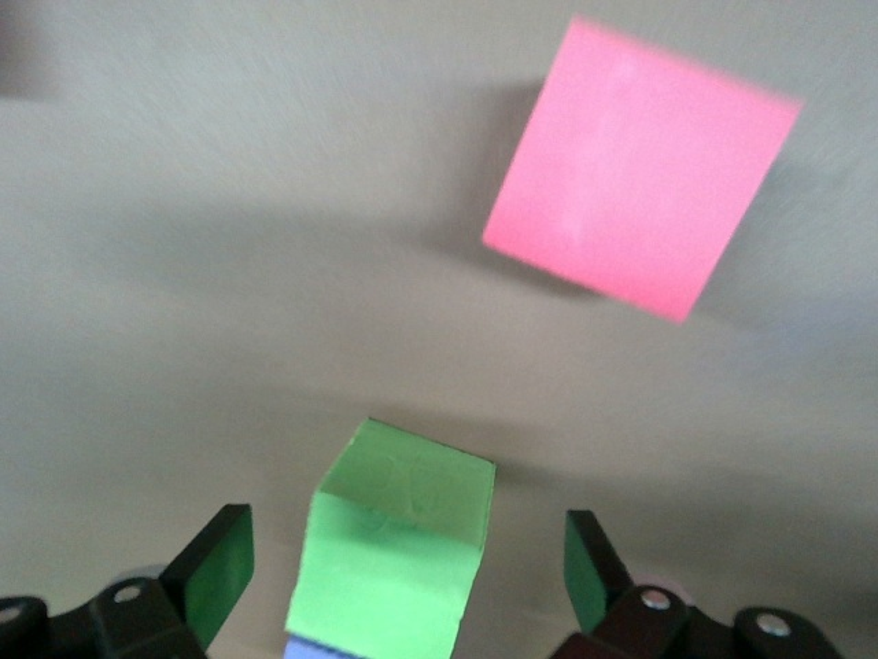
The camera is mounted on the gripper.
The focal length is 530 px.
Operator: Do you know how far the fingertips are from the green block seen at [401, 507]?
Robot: 16 mm
